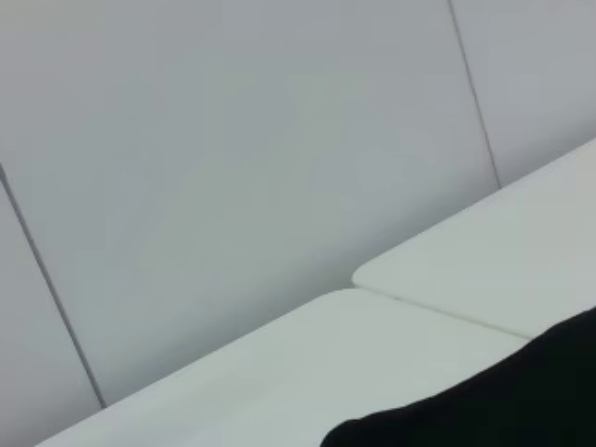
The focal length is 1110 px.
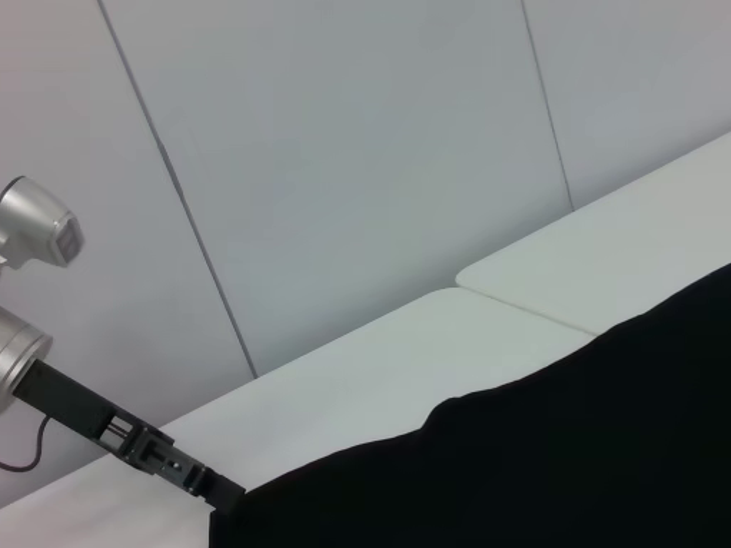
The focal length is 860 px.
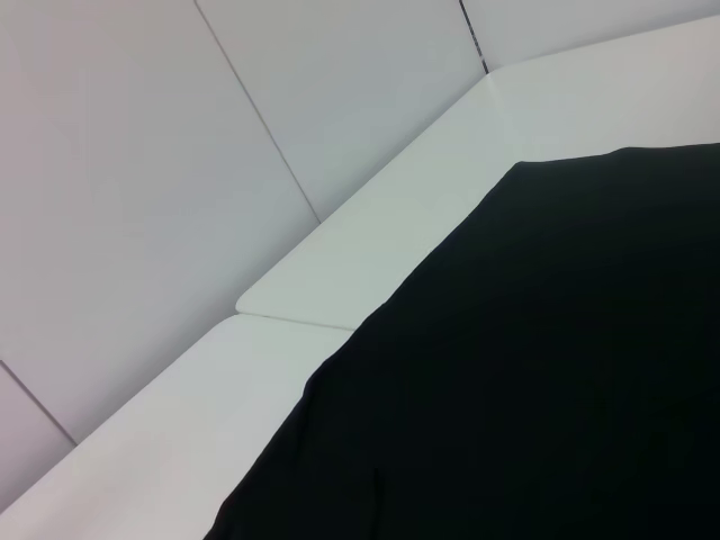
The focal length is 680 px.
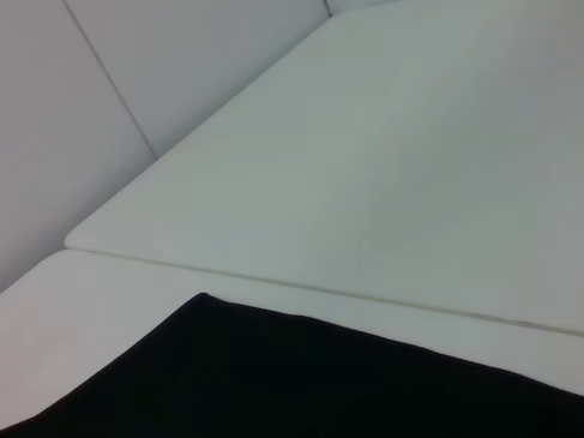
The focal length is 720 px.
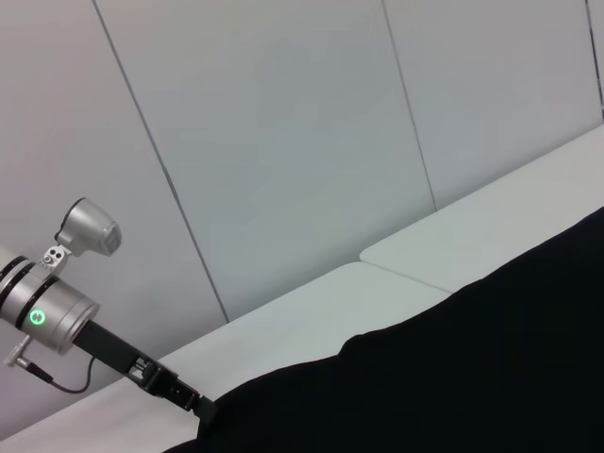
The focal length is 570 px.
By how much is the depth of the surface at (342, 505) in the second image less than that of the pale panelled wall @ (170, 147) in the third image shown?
19.9 cm

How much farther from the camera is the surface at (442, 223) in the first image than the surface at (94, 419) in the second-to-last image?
39.1 cm

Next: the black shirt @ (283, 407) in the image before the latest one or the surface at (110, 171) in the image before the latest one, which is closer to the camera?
the black shirt @ (283, 407) in the image before the latest one

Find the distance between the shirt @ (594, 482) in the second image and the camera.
50.3 cm

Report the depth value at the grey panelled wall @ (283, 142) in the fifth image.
82.4 cm

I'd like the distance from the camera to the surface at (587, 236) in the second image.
85.5 cm

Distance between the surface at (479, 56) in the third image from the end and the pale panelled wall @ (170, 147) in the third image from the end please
53.3 cm

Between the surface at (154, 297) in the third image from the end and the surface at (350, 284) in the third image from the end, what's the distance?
23.1 cm

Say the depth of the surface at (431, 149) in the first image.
94.8 cm

